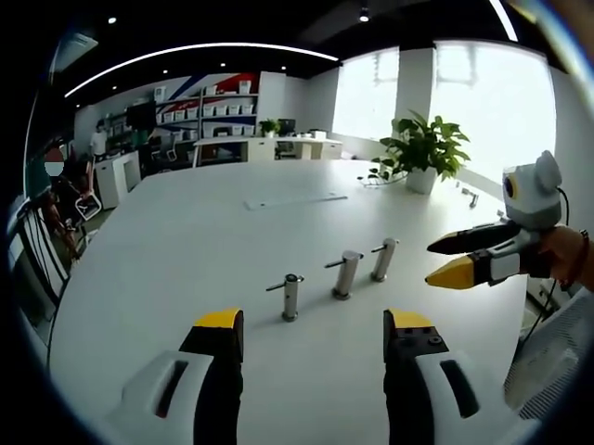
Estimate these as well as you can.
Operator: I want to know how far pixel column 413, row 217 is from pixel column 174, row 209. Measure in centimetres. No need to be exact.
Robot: 65 cm
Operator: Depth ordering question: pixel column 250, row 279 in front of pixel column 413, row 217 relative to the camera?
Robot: Yep
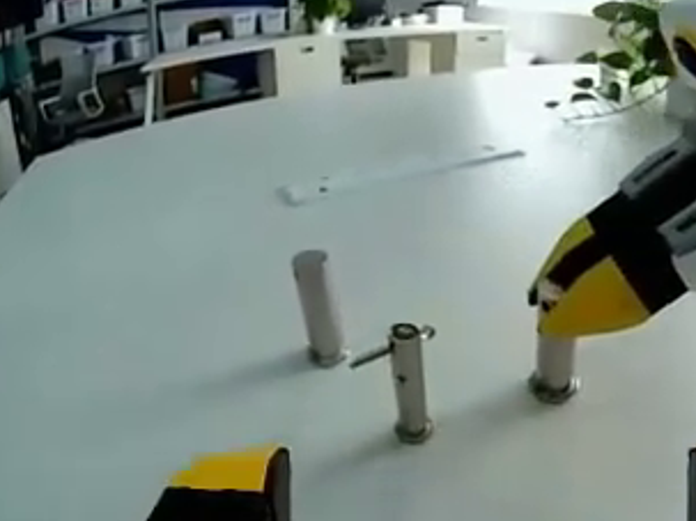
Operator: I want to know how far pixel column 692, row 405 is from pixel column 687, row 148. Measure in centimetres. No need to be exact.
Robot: 14 cm
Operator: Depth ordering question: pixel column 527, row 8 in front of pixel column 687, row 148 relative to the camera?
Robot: Nope
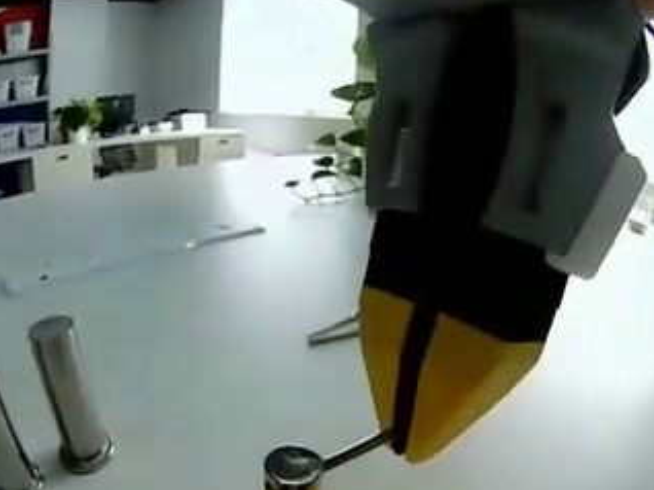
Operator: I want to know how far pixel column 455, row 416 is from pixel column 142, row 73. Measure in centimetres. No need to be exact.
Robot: 617 cm
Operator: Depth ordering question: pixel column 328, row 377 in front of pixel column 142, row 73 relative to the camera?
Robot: Yep
